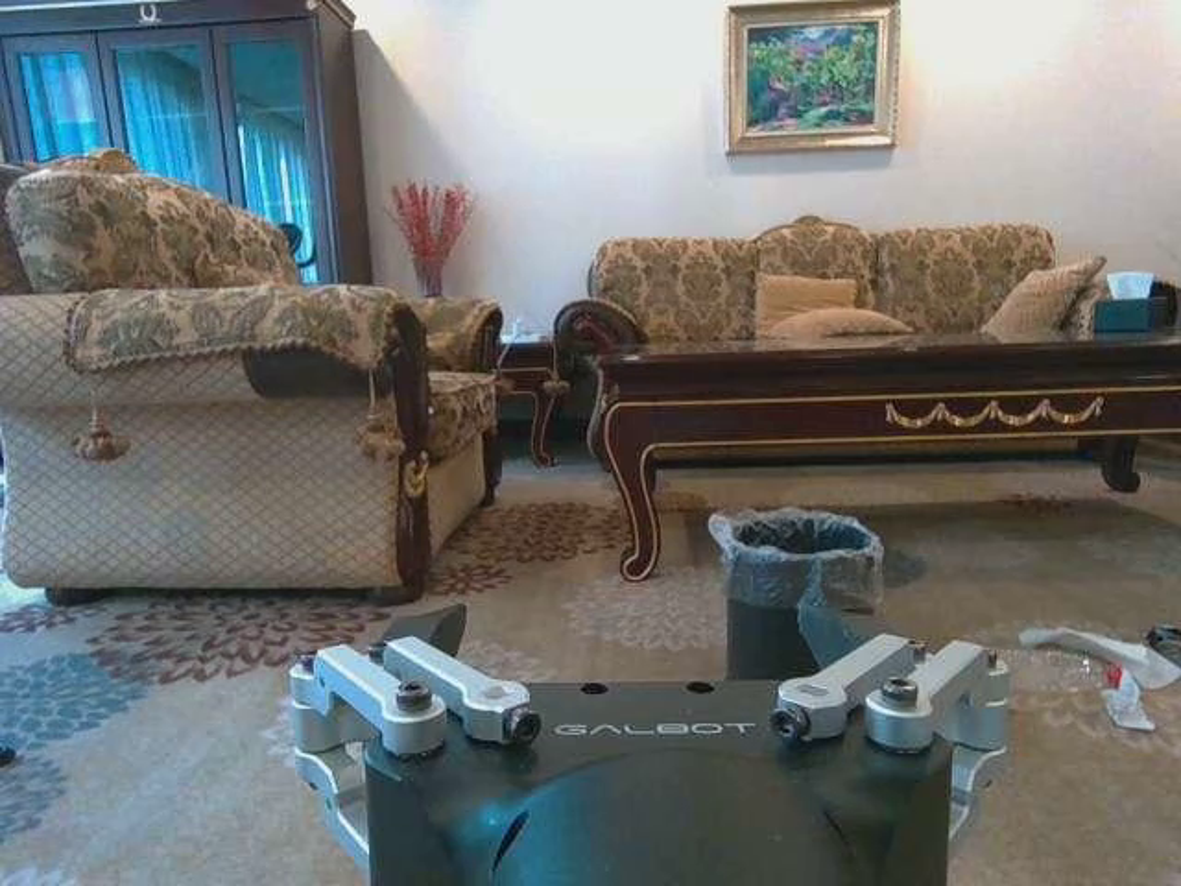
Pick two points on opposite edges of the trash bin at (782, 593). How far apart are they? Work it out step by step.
Real size ~ 21.5 cm
Opposite edges: (727, 598), (880, 585)
Size in pixels = sqrt((880 - 727)**2 + (598 - 585)**2) = 154 px
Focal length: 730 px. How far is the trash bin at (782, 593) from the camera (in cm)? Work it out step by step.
Distance = focal length * real size / size in pixels = 730 * 21.5 / 154 = 101.9 cm
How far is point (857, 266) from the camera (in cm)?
329.1
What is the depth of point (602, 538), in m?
2.016
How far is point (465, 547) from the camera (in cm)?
196.6
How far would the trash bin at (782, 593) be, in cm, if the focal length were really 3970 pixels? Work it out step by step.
Distance = focal length * real size / size in pixels = 3970 * 21.5 / 154 = 554.3 cm
